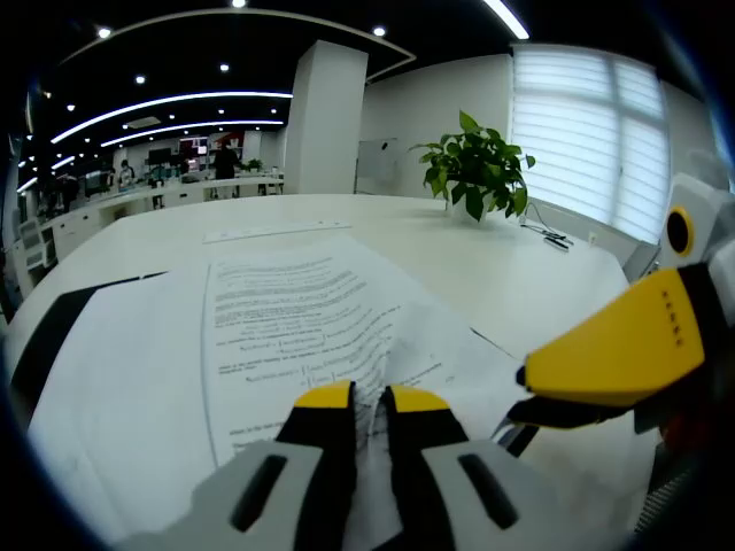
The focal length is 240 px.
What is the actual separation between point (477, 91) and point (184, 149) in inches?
195.02

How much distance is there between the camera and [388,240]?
421mm

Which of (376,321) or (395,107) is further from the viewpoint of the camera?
(395,107)

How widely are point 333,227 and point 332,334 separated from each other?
34.0 cm

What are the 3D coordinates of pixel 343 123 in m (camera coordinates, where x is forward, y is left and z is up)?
(2.454, 0.315, 1.806)

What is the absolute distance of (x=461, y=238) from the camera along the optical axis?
512mm

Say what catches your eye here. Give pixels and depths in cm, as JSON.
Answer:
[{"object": "page", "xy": [345, 349], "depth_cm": 14.5}]

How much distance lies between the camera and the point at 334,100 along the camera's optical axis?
7.376ft

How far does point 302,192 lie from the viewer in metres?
2.542

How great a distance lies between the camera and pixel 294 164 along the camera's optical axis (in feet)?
8.201

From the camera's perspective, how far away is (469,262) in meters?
0.361

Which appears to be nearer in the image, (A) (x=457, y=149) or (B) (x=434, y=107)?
(A) (x=457, y=149)

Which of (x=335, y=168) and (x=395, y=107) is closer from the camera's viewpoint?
(x=335, y=168)

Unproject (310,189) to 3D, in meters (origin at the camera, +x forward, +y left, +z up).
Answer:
(2.586, 0.683, 0.976)

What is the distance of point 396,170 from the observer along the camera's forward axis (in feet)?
10.024

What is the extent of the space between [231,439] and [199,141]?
5.318 meters

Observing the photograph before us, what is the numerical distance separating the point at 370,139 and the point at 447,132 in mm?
1500

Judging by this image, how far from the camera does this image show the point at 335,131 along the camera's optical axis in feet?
8.040
